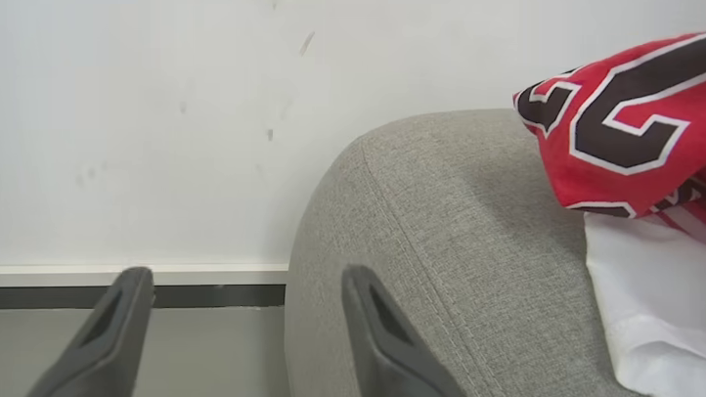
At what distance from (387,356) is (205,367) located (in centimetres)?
50.0

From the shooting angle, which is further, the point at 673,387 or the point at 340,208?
the point at 340,208

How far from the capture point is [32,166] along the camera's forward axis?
449 millimetres

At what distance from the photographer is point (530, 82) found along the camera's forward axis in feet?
1.741

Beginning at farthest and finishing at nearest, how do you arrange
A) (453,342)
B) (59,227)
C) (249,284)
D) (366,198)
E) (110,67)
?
1. (249,284)
2. (59,227)
3. (110,67)
4. (366,198)
5. (453,342)

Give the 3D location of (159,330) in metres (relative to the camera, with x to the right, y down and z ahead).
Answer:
(-0.238, 0.162, 0.544)

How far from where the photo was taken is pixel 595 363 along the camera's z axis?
178 mm

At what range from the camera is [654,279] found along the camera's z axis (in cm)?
19.5

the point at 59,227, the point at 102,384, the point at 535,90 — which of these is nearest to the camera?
the point at 102,384

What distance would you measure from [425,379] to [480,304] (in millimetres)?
143

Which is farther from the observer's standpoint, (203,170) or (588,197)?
(203,170)

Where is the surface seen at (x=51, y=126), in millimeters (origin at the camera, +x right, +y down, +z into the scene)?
(-297, -75, 436)

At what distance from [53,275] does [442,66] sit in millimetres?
485

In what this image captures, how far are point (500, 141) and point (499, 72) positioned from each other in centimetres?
22.5

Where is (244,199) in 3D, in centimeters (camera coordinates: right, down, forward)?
(-12.0, 0.0, 52.4)

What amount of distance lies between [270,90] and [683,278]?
0.372m

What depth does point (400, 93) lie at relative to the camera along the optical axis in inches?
19.95

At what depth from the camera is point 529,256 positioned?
0.739 feet

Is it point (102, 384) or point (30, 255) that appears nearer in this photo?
point (102, 384)

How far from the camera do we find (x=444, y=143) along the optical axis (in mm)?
321

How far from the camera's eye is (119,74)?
432mm

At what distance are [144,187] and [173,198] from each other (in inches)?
1.33

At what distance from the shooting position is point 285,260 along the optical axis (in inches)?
22.65
